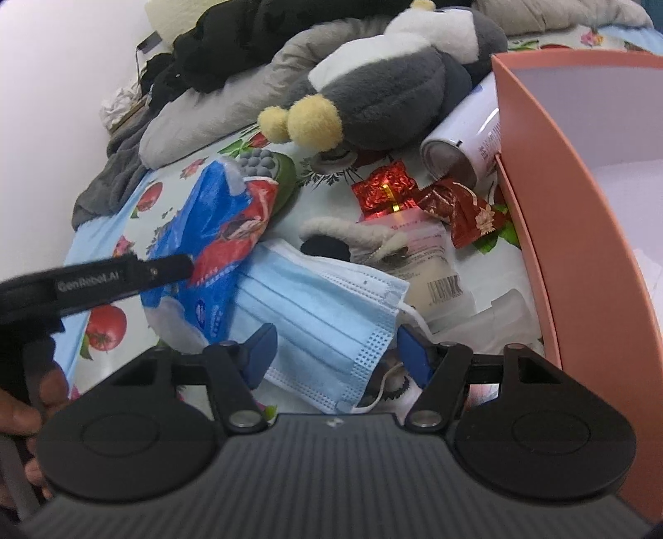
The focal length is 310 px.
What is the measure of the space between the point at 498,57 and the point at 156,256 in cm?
28.5

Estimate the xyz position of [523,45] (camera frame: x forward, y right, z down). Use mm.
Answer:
(347, 312, -354)

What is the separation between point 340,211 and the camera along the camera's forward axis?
294 mm

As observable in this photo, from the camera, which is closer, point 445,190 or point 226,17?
point 445,190

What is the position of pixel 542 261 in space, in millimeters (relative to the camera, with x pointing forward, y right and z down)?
(156, 124, 2)

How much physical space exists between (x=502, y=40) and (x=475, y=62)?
2.71 inches

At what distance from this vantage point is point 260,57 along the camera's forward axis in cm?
47.2

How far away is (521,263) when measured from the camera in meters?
0.199

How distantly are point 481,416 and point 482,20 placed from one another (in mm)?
396

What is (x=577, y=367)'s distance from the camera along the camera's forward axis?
105mm

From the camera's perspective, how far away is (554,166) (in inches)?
4.40

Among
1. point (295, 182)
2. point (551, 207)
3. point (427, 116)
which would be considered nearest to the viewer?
point (551, 207)

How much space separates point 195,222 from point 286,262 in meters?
0.087

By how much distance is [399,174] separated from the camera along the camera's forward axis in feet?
0.850

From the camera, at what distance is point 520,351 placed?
0.086 meters

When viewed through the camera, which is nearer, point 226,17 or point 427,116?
point 427,116

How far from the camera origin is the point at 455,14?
0.821 feet

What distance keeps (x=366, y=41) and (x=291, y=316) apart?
273 millimetres

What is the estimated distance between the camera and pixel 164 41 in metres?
1.283

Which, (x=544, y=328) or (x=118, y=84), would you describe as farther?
(x=118, y=84)

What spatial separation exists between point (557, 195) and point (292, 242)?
0.763ft

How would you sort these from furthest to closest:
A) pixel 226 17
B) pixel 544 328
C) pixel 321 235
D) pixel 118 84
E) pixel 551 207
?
1. pixel 118 84
2. pixel 226 17
3. pixel 321 235
4. pixel 544 328
5. pixel 551 207

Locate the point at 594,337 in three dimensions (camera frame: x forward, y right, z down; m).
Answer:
(0.089, 0.105, 0.032)
